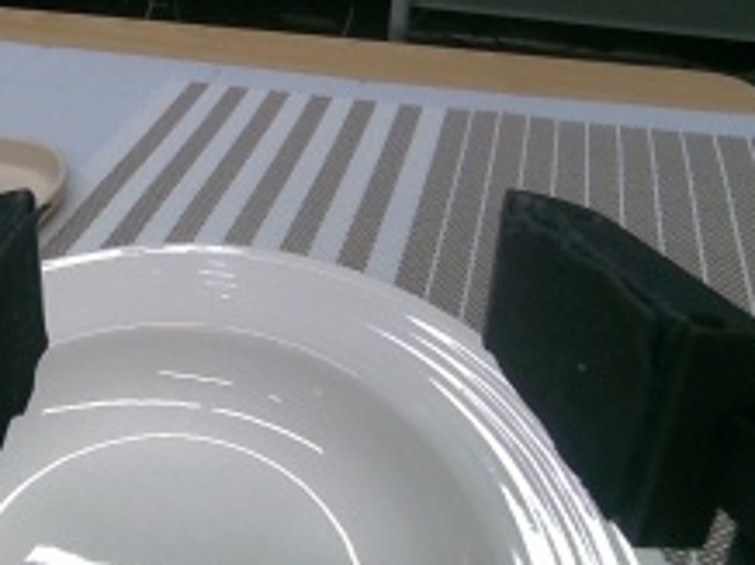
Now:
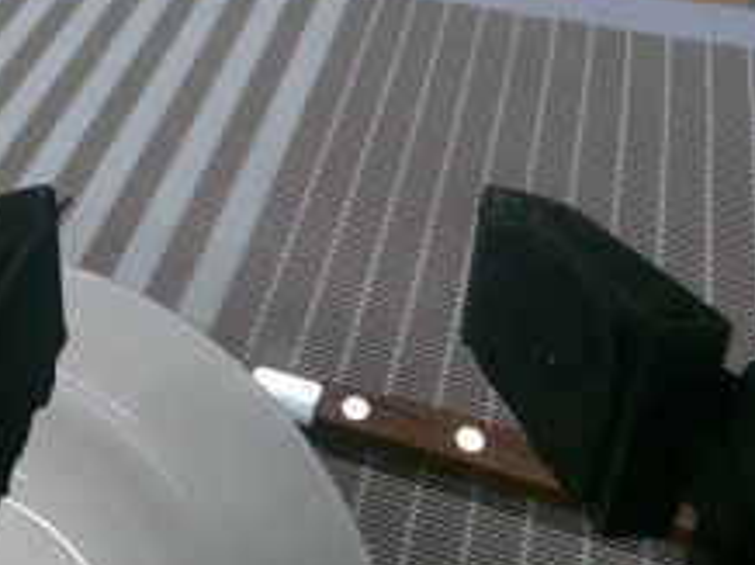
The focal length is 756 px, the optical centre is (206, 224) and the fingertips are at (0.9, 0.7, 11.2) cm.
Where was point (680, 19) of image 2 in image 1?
[720, 125]
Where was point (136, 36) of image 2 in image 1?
[276, 141]
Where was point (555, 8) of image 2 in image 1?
[616, 119]
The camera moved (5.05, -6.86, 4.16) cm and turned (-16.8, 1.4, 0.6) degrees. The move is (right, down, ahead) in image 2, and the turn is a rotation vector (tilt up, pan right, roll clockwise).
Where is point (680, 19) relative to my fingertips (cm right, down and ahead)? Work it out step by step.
Match in image 1: (720, 125)
Lens distortion: small
With the camera's turn undone = (720, 125) rotated by (16.8, -1.4, -0.6) degrees = (734, -119)
Disparity in y = -119 - 19 = -138 px
Pixels from centre = -119 - 224 = -343 px
Depth = (focal length · move down - pixels from centre · move ahead) / disparity = (756 · (-6.86) - (-343) · 4.16) / (-138) = (-5186.16 - (-1426.88)) / (-138) = -3759.28 / (-138) = 27.2 cm
Right of the camera ≈ 17.3 cm
Down from the camera ≈ -7.5 cm
Offset = (right, down, depth) - fingertips = (17.3, -7.5, 27.2) - (0.9, 0.7, 11.2) = (16.4, -8.2, 16.0) cm
Between the fingers? no
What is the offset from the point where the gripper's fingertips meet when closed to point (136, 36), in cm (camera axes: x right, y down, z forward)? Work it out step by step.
Match in image 1: (276, 141)
Lens distortion: small
With the camera's turn undone = (276, 141) rotated by (16.8, -1.4, -0.6) degrees = (260, -98)
Disparity in y = -98 - 36 = -134 px
Pixels from centre = -98 - 224 = -322 px
Depth = (focal length · move down - pixels from centre · move ahead) / disparity = (756 · (-6.86) - (-322) · 4.16) / (-134) = (-5186.16 - (-1339.52)) / (-134) = -3846.64 / (-134) = 28.7 cm
Right of the camera = (x - centre x) · depth / focal length = (136 - 206) · 28.7 / 756 = -2.7 cm
Down from the camera = (y - centre y) · depth / focal length = (36 - 224) · 28.7 / 756 = -7.1 cm
Offset = (right, down, depth) - fingertips = (-2.7, -7.1, 28.7) - (0.9, 0.7, 11.2) = (-3.6, -7.8, 17.5) cm
Between the fingers? no
